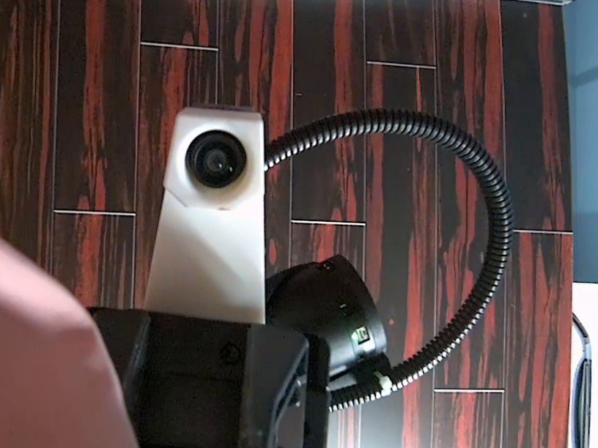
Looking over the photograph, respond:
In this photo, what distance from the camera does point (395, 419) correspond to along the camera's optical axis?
0.775m

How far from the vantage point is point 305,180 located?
0.746m

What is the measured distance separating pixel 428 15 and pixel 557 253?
0.393 metres

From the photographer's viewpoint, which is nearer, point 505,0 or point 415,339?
point 415,339

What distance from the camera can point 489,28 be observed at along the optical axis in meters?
0.875

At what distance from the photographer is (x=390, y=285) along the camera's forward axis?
782 mm

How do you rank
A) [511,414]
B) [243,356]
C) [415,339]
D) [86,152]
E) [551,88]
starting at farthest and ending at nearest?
[551,88] → [511,414] → [415,339] → [86,152] → [243,356]

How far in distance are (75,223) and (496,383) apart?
2.168ft

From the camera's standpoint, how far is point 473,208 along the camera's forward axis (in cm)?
83.8

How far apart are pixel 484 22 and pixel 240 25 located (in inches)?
15.14

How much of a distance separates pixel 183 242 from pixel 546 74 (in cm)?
85.6

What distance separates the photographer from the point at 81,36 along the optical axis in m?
0.643

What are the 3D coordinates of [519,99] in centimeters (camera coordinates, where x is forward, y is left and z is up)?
(88.1, -31.9, 17.5)

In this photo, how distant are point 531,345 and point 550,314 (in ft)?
0.179

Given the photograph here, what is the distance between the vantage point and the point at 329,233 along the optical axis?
0.753 meters

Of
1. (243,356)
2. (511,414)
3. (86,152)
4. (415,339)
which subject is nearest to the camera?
(243,356)

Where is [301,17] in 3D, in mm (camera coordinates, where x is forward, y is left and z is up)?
(763, 5, 281)

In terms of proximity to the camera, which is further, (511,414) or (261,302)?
(511,414)

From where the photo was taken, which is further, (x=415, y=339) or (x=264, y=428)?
(x=415, y=339)

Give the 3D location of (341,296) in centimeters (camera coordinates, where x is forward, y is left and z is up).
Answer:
(26.4, -1.9, -3.5)

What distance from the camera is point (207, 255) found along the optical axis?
0.185 m

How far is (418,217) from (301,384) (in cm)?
66.5

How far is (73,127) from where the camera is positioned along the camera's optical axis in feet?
2.064
